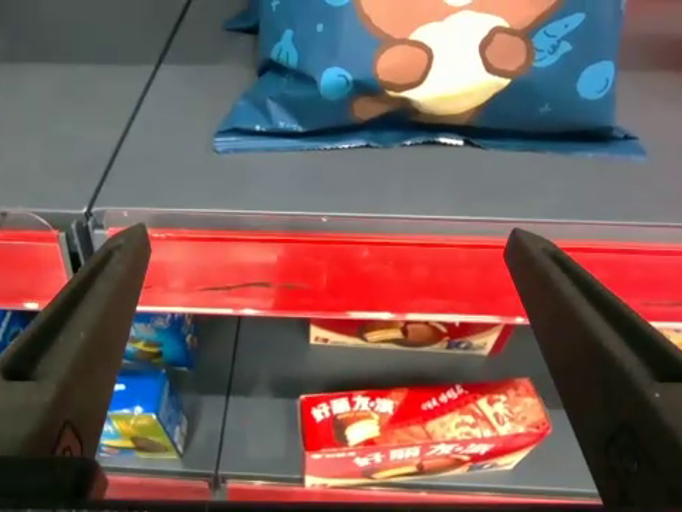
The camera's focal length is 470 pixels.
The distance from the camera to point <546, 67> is two hundred seven millimetres.
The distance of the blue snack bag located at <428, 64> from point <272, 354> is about four hundred eighty-three millimetres.
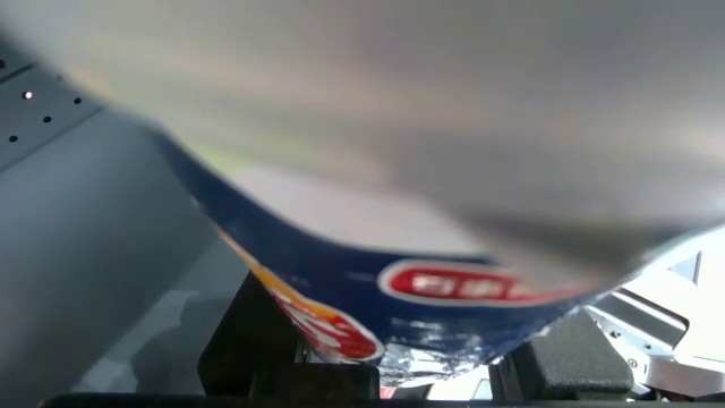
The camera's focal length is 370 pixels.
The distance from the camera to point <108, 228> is two hundred fifty-four millimetres.
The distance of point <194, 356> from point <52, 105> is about two hundred twelve millimetres.
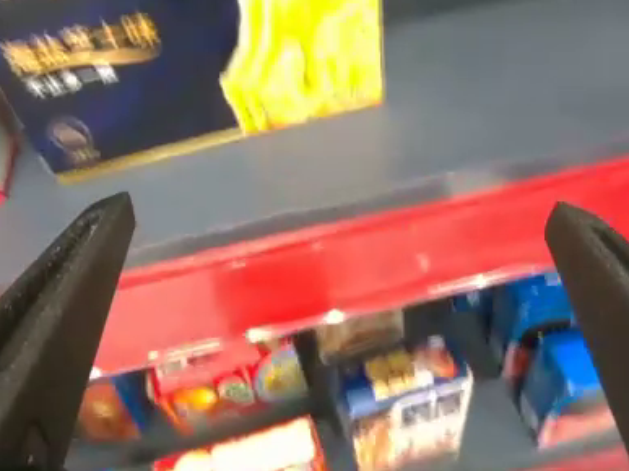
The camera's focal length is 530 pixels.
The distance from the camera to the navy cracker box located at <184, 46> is two hundred sixteen millimetres.
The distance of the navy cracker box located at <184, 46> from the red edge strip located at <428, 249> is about one hundred twenty-nine millimetres.
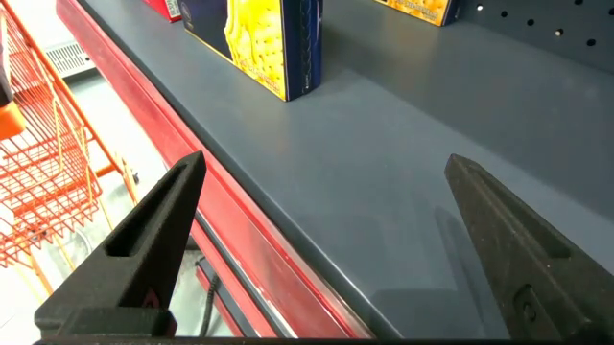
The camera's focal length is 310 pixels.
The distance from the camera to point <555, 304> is sixty-eight millimetres.
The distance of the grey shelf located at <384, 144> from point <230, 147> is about one hundred eleven millimetres.
